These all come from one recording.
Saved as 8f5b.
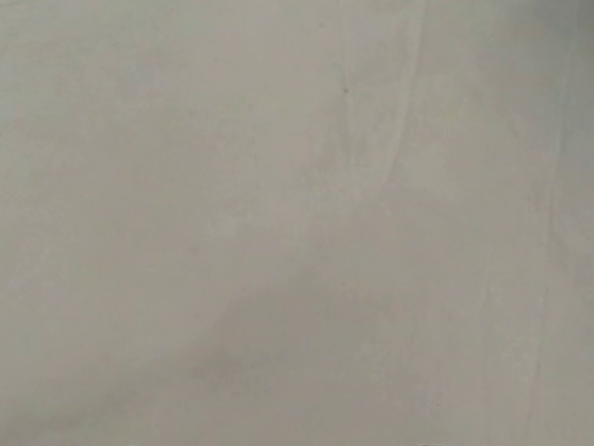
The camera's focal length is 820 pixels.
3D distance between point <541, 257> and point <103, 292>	18.6 cm
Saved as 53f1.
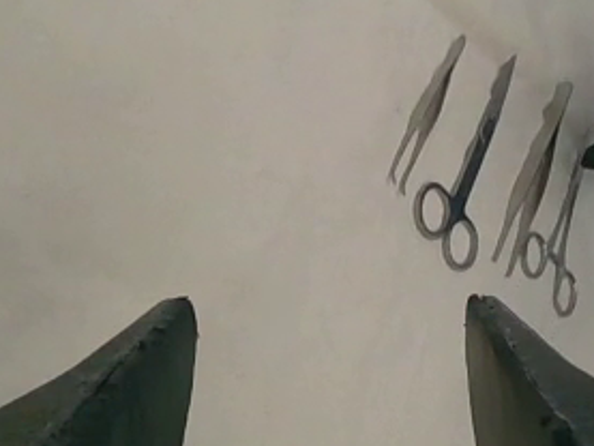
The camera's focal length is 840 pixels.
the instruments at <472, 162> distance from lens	43.6 cm
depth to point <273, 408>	32.4 cm
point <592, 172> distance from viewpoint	53.5 cm
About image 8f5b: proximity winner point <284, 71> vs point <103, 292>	Point <103, 292>
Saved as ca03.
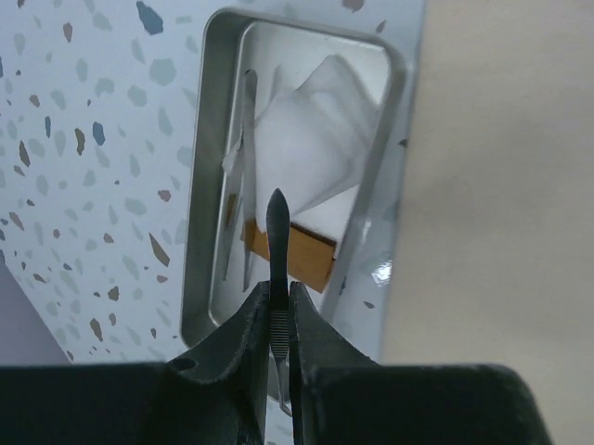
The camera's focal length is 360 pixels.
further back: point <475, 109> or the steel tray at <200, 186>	The steel tray at <200, 186>
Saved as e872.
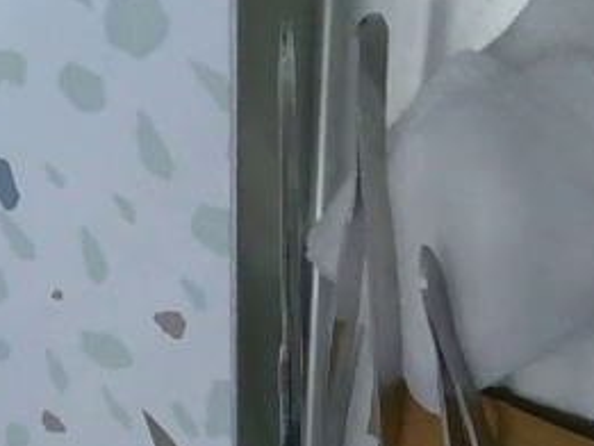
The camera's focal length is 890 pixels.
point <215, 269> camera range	22.2 cm
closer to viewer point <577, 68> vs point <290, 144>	Point <577, 68>
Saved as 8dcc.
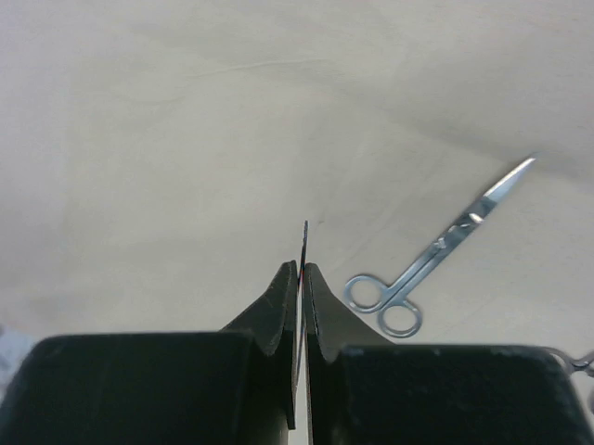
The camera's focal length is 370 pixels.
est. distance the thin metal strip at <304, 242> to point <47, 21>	21.8 cm
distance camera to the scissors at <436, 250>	21.0 cm
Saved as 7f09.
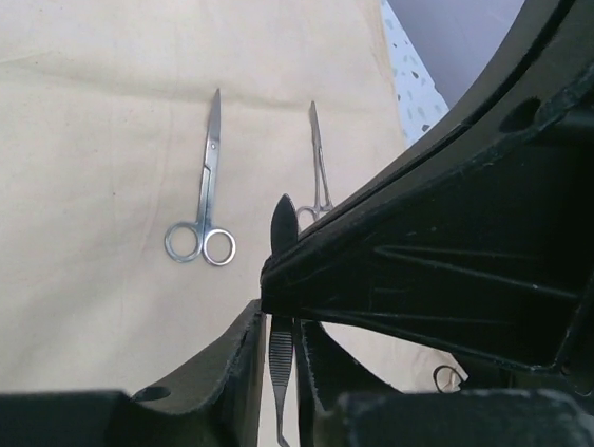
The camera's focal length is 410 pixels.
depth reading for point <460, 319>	10.8 cm
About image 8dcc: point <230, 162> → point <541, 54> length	17.1 cm
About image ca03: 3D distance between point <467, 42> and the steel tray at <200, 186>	14.2 cm
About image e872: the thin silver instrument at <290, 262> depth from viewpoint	19.6 cm
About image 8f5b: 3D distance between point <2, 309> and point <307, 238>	11.4 cm
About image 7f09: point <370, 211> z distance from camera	10.1 cm
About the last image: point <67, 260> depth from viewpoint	24.4 cm
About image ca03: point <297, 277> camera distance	21.3 cm
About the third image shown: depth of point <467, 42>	14.0 cm
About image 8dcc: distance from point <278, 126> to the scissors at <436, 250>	11.6 cm
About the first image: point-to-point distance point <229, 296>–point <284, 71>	9.5 cm
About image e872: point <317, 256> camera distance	19.2 cm
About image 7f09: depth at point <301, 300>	11.4 cm
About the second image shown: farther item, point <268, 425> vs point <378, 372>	Point <378, 372>
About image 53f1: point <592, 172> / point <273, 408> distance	31.1 cm
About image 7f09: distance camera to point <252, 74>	34.8 cm
